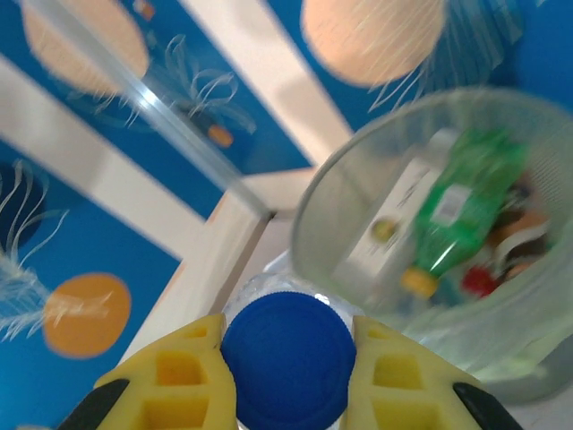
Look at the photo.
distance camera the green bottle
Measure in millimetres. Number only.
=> 292
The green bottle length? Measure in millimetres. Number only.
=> 173
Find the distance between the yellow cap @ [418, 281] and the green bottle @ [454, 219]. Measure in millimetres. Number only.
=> 62
